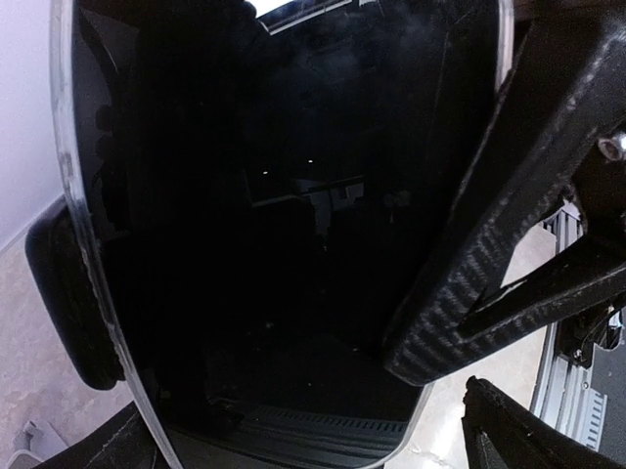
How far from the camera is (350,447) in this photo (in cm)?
7.8

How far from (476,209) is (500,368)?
394mm

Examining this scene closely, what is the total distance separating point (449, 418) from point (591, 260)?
32.6 cm

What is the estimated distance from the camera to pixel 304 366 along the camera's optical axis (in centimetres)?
6.5

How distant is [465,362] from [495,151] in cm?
4.3

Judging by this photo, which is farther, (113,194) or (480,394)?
(480,394)

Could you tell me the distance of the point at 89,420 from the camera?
26.8cm

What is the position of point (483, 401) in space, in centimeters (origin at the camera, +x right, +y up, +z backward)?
(4.7, -4.6, -8.0)

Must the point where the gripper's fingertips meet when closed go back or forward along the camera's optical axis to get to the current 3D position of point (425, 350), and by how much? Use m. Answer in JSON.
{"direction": "back", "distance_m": 0.032}

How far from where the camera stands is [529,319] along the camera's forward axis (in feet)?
0.20

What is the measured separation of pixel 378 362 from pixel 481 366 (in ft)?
1.19

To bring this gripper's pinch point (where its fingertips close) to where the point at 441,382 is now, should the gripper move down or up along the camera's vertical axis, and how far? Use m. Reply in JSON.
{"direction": "down", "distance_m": 0.111}

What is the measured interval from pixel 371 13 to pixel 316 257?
0.123 ft

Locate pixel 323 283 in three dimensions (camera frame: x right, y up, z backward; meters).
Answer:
(0.002, -0.008, -0.057)

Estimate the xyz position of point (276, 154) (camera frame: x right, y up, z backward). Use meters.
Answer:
(-0.005, 0.011, -0.046)

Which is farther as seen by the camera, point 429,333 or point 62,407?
point 62,407

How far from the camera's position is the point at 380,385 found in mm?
73

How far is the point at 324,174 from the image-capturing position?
0.05 metres

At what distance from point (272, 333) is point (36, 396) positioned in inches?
15.80

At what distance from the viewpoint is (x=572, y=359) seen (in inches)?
13.75

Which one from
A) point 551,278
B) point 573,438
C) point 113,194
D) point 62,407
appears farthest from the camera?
point 573,438

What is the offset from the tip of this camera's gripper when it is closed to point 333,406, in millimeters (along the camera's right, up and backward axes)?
(3, 11, 21)

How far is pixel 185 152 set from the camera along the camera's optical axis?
4.3 cm

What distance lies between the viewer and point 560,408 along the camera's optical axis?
0.32m

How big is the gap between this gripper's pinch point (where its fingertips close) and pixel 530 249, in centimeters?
51.4

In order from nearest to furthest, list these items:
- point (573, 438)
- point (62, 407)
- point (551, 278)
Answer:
point (551, 278) < point (62, 407) < point (573, 438)

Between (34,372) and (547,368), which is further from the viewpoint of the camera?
(547,368)
